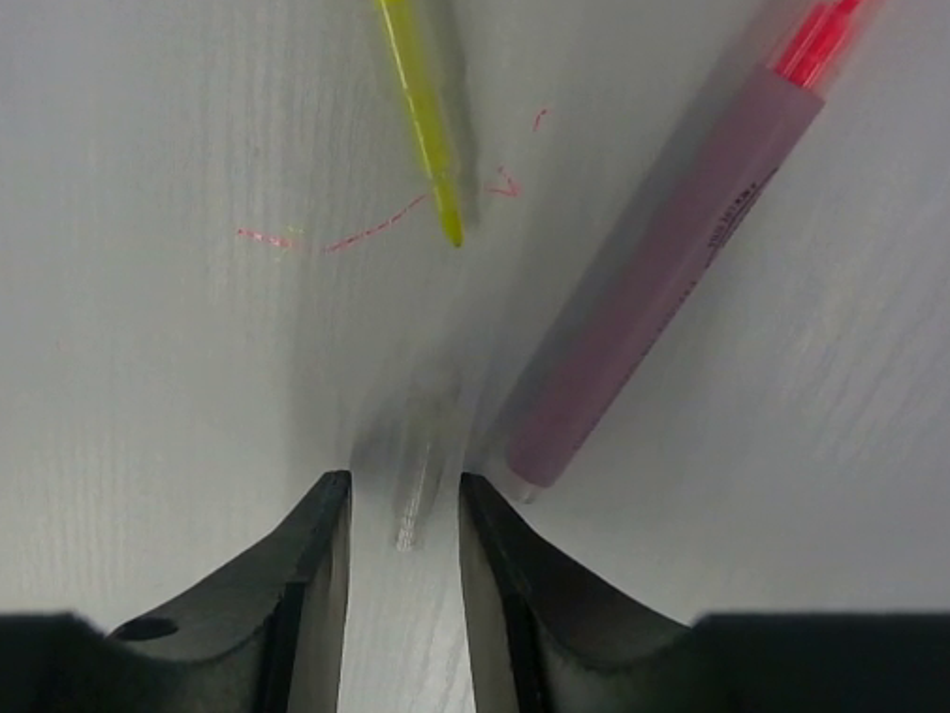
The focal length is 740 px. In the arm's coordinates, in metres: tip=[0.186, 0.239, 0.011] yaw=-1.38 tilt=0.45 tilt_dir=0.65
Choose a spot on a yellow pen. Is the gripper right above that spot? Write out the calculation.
Yellow pen: at (390, 0)
Going straight down, the gripper lands at: (407, 479)
Gap right in the image ≈ 0.001 m
Gap up in the image ≈ 0.088 m
Image right, in the arm's axes = (cos(yaw), sin(yaw)) = (cos(-1.38), sin(-1.38)) = (0.190, -0.982)
Image up, in the arm's axes = (-sin(yaw), cos(yaw)) = (0.982, 0.190)
Move = gap right × image right + gap up × image up = 0.001 × (0.190, -0.982) + 0.088 × (0.982, 0.190) = (0.087, 0.016) m
New position = tip + move = (0.186, 0.239) + (0.087, 0.016) = (0.273, 0.255) m
Length of the move = √(0.087² + 0.016²) = 0.088 m
Lined up (within 0.02 m)? 0.088 ≥ 0.02, so no
